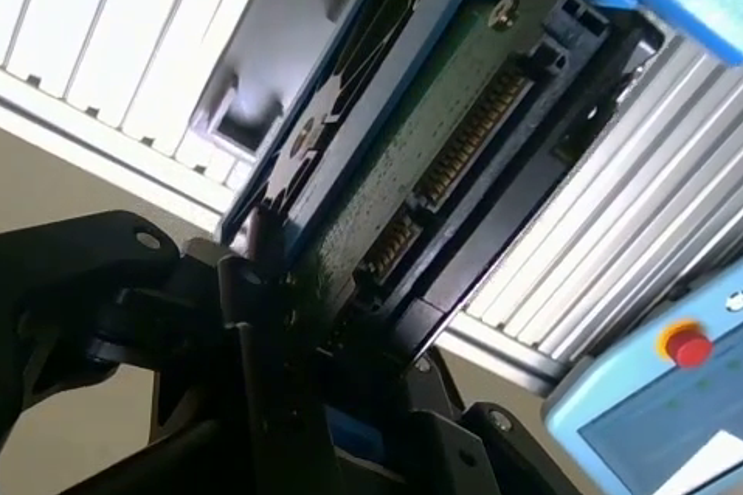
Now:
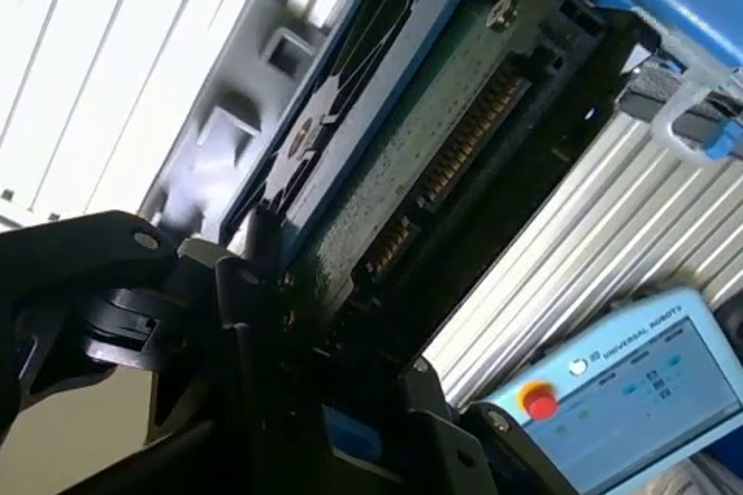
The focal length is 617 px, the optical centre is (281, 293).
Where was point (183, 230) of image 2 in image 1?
[256, 125]
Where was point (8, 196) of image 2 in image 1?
[34, 82]
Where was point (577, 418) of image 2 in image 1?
[725, 368]
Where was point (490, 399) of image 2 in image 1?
[625, 344]
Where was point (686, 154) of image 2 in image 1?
out of view
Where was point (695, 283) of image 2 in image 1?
out of view
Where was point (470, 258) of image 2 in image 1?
moved
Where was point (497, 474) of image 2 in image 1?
on the gripper
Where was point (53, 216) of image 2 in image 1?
[90, 111]
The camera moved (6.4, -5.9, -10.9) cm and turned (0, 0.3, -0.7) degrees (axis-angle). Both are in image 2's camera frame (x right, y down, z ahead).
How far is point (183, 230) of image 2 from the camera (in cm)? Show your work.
In image 1: (256, 125)
Lens distortion: small
Without the rotation = (256, 125) rotated by (0, -0.3, 0.7) degrees = (255, 125)
Disparity in y = 125 - 230 = -105 px
Pixels from centre = 125 - 293 = -168 px
Depth = (focal length * move down - pixels from centre * move ahead) / disparity = (617 * (-5.9) - (-168) * (-10.9)) / (-105) = (-3640.3 - 1831.2) / (-105) = -5471.5 / (-105) = 52.1 cm
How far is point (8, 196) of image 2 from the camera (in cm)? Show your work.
In image 1: (34, 82)
Lens distortion: small
Without the rotation = (34, 82) rotated by (0, -0.3, 0.7) degrees = (33, 79)
Disparity in y = 79 - 196 = -117 px
Pixels from centre = 79 - 293 = -214 px
Depth = (focal length * move down - pixels from centre * move ahead) / disparity = (617 * (-5.9) - (-214) * (-10.9)) / (-117) = (-3640.3 - 2332.6) / (-117) = -5972.9 / (-117) = 51.1 cm
